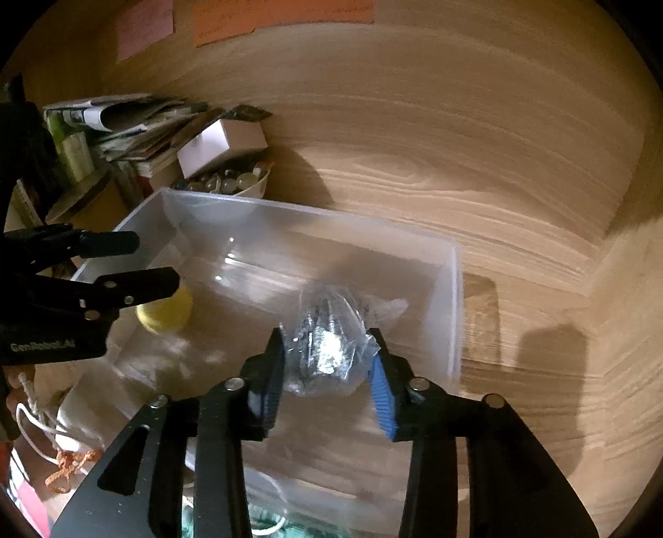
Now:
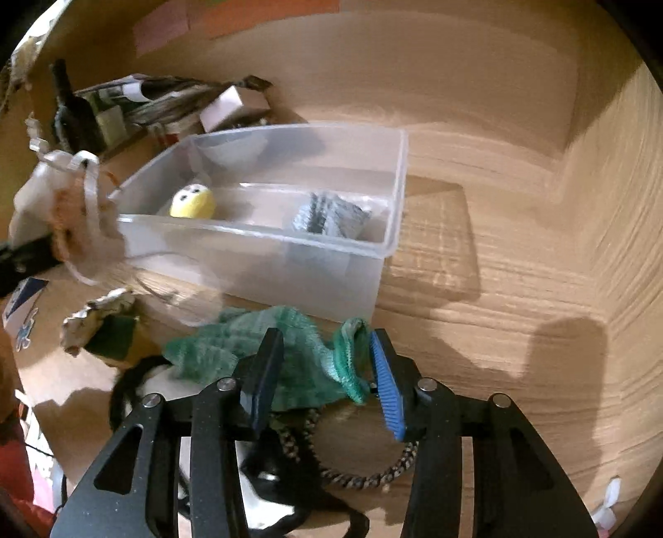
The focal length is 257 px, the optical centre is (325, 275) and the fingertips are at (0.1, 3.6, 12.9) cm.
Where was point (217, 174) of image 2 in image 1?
[199, 235]
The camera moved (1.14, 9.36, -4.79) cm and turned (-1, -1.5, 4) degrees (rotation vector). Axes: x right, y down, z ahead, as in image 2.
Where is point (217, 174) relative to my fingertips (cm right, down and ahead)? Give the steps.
In image 1: (199, 235)
Lens distortion: too large to triangulate
Depth by eye ≈ 28.0 cm
Right of the camera ≈ -13.4 cm
Down from the camera ≈ -12.6 cm
Offset = (right, down, depth) − fingertips = (-13.4, -12.6, 28.0) − (0.1, 3.6, 12.9) = (-13.5, -16.2, 15.1) cm
Between the fingers? no
